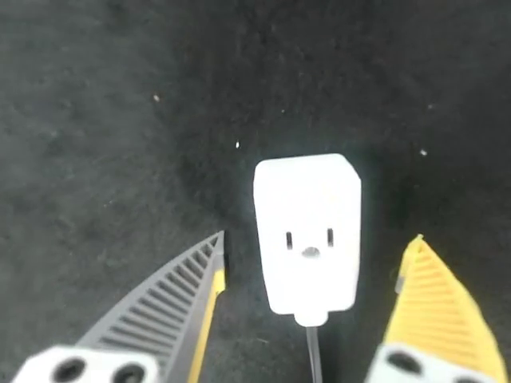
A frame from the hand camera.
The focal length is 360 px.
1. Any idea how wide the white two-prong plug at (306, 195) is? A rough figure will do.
3cm.
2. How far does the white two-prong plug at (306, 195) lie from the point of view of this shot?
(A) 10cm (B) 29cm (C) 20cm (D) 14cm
A
